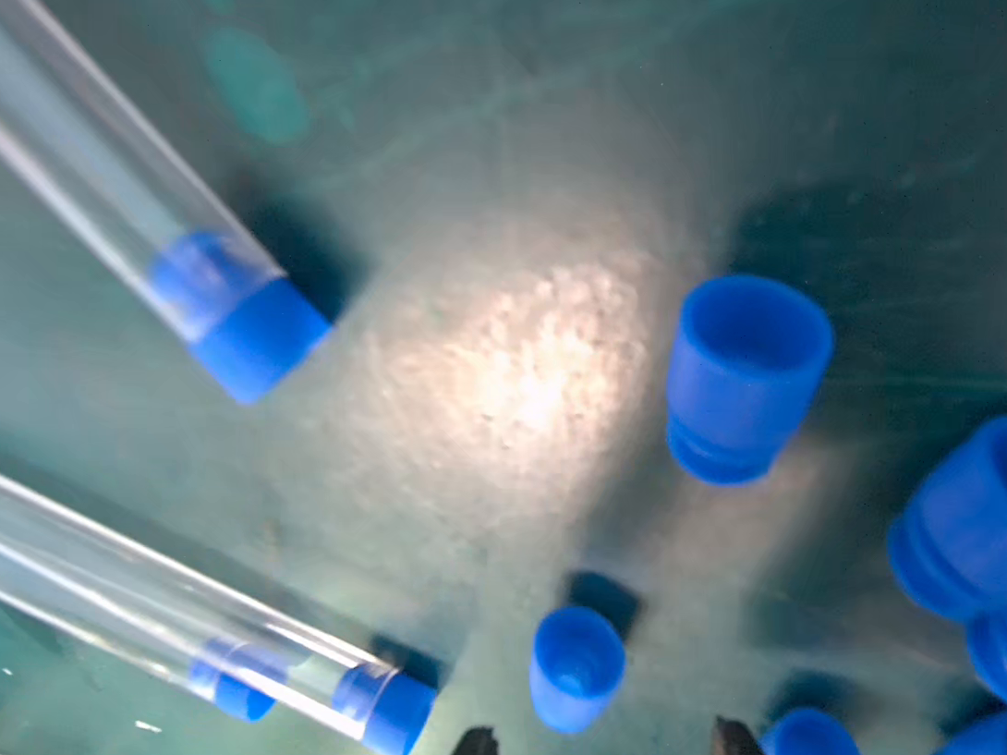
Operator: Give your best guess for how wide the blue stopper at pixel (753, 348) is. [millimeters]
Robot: 13
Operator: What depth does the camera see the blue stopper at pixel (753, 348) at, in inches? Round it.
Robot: 2
